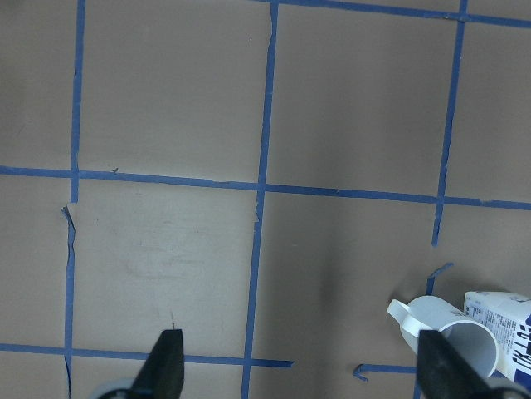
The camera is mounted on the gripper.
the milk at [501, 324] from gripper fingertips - 0.41 meters
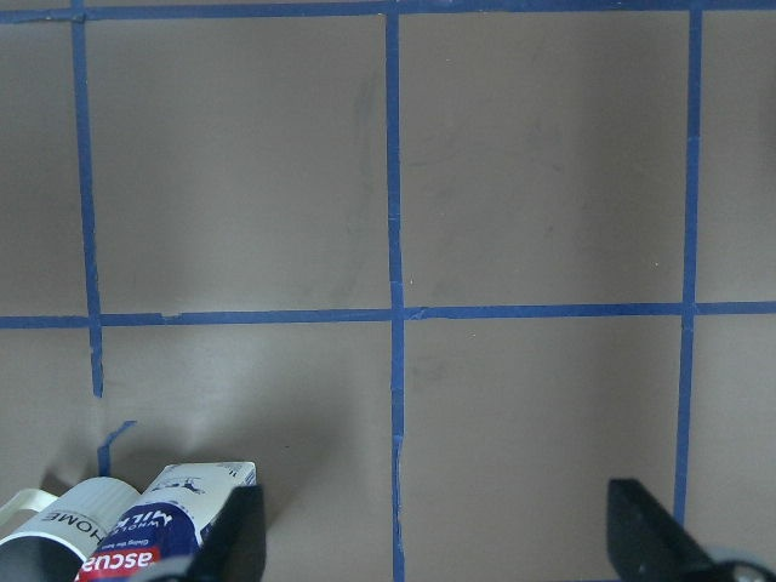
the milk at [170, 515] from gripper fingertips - 0.28 meters
